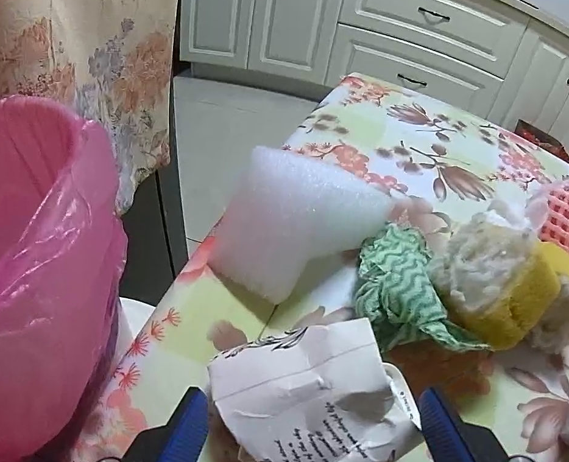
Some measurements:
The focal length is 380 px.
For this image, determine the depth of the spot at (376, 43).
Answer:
143.7 centimeters
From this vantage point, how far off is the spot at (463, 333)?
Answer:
14.9 centimeters
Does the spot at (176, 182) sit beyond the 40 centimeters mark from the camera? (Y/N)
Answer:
Y
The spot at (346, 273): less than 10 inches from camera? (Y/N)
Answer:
Y
